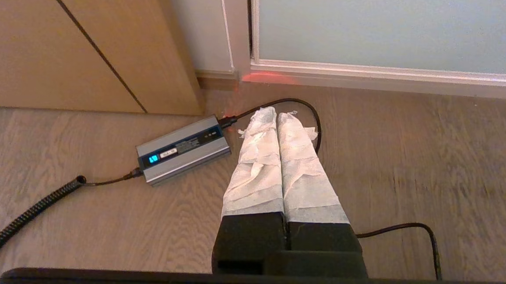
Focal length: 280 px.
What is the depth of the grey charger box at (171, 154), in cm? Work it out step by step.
Physical span ≈ 22.6 cm
Edge pixels: (140, 168), (222, 133)
Apparent span = √((222 − 140)² + (168 − 133)²) = 89 px
Depth = focal length × physical span / apparent span = 280 × 22.6 / 89 = 71.1 cm
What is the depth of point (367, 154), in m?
0.76
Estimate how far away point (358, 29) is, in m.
0.67
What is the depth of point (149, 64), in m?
0.61
